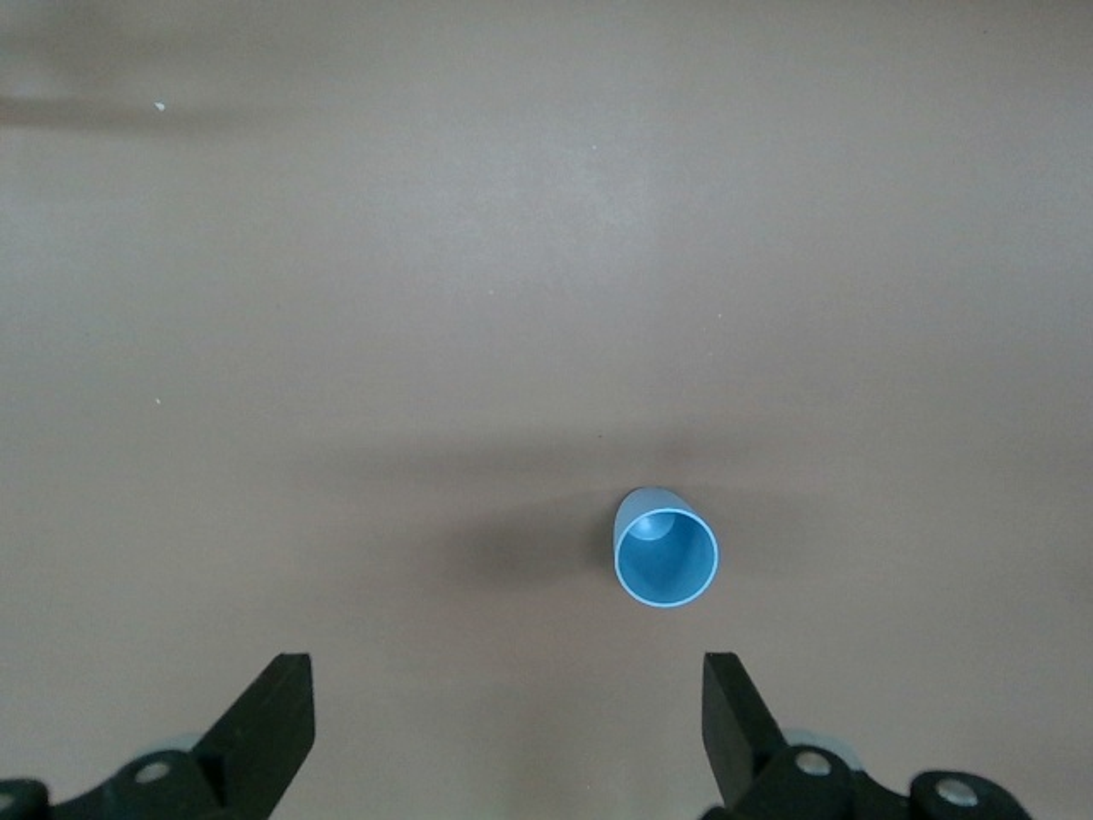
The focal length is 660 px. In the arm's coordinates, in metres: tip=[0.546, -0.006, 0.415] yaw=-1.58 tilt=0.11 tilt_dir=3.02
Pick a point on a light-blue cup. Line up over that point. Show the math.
Light-blue cup: pixel (666, 547)
Spot straight below the gripper: (546, 393)
Error right in the picture ≈ 0.104 m
Error up in the picture ≈ -0.134 m
Picture right, in the arm's axes = (cos(yaw), sin(yaw)) = (cos(-1.58), sin(-1.58)) = (-0.009, -1.000)
Picture up, in the arm's axes = (-sin(yaw), cos(yaw)) = (1.000, -0.009)
Move = error right × picture right + error up × picture up = 0.104 × (-0.009, -1.000) + (-0.134) × (1.000, -0.009) = (-0.135, -0.103) m
New position = tip + move = (0.546, -0.006) + (-0.135, -0.103) = (0.411, -0.109) m
Length of the move = √((-0.135)² + (-0.103)²) = 0.170 m
Lined up to begin with (within 0.02 m)? 0.170 ≥ 0.02, so no
